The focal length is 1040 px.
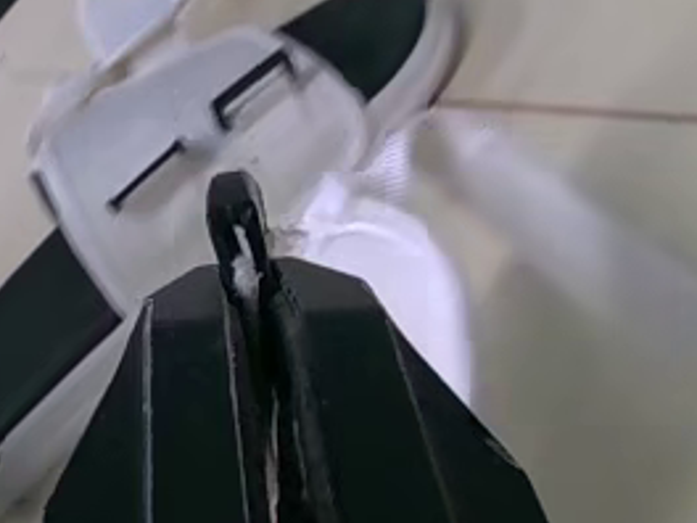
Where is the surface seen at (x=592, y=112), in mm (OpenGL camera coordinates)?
(72, 45, -320)

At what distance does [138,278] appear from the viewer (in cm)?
32.8

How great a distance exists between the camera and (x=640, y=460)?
0.237m

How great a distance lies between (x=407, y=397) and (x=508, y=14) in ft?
1.066

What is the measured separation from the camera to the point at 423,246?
0.631 feet

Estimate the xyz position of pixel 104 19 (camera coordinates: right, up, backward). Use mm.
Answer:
(-106, 105, -430)

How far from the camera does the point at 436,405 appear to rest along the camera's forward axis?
7.5 centimetres

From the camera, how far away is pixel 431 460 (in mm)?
70

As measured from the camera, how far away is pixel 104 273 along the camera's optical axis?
0.323 meters

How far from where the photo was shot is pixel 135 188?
12.63 inches

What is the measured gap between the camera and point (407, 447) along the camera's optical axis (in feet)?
0.232

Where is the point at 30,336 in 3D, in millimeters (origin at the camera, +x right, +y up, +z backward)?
(-116, -28, -362)

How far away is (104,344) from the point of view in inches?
13.67
